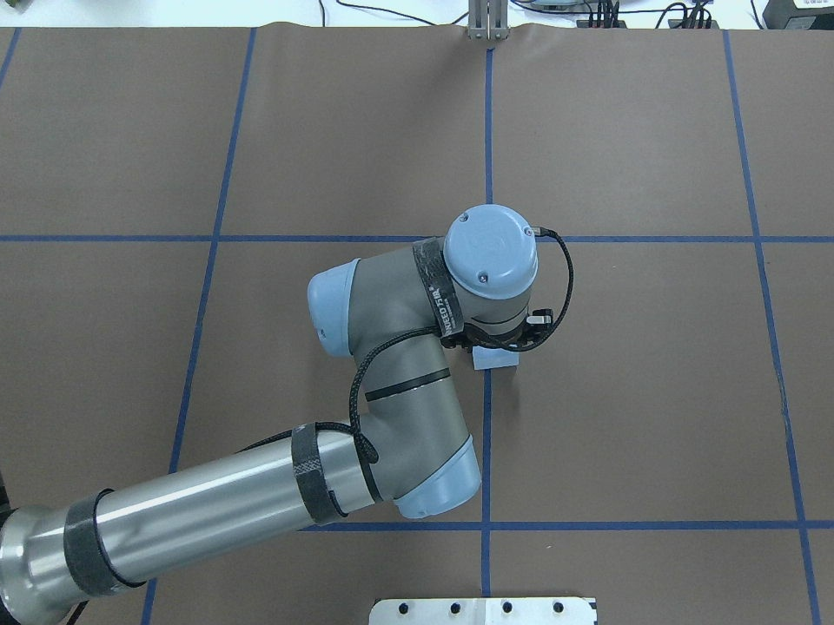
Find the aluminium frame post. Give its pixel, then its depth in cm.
(487, 20), 99.1 cm
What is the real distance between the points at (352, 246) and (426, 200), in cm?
13.2
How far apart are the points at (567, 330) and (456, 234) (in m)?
0.40
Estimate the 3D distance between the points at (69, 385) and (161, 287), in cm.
17.2
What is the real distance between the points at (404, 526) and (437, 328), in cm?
35.9
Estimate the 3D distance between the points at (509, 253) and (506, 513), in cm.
40.9
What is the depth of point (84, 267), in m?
0.87
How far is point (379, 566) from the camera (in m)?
0.74
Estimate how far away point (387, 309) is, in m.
0.49
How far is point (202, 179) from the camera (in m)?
0.93
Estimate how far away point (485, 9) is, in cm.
97.0
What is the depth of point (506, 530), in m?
0.76
